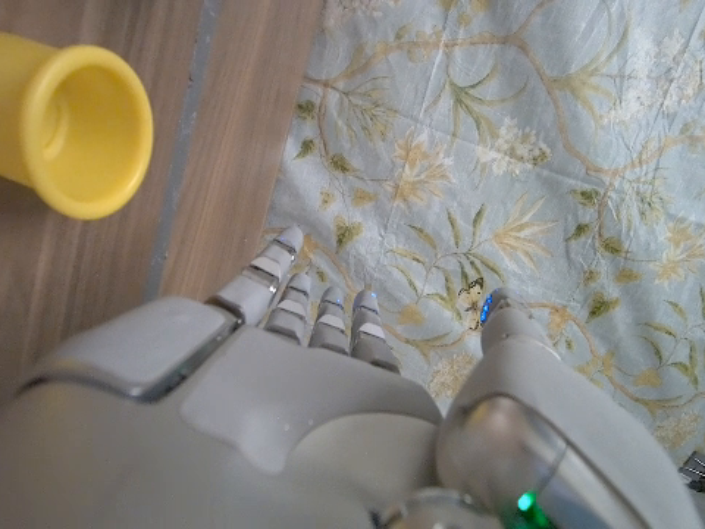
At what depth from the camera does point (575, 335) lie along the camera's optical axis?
0.546 metres

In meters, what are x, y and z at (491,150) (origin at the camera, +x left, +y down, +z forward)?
(-0.206, -0.155, 0.486)

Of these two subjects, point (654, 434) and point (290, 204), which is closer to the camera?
point (290, 204)

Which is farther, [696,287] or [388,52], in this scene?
[696,287]

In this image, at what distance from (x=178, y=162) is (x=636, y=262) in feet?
2.078

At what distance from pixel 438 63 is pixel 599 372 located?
21.47 inches

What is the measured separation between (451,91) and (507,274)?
27.0cm

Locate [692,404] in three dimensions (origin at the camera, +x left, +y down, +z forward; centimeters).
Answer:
(-60.2, 23.0, 56.3)

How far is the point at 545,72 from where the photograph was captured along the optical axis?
45.4 cm

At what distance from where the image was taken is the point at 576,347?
0.552 meters

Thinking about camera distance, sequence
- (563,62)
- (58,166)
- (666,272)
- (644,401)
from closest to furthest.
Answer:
(58,166) < (563,62) < (666,272) < (644,401)

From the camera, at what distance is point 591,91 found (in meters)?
0.455

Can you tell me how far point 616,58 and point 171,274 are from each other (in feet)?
1.970

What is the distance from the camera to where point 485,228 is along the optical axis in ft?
1.671

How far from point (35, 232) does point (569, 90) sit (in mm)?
577

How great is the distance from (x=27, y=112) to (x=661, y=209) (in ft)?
2.257

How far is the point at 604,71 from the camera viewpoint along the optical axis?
45.0 centimetres

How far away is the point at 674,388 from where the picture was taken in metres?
0.557

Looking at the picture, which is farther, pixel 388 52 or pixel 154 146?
pixel 388 52

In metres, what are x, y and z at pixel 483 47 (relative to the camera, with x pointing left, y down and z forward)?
(-0.182, -0.276, 0.458)

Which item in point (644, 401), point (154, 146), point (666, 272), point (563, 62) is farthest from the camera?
point (644, 401)

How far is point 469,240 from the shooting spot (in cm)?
51.3

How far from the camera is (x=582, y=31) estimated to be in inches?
17.29
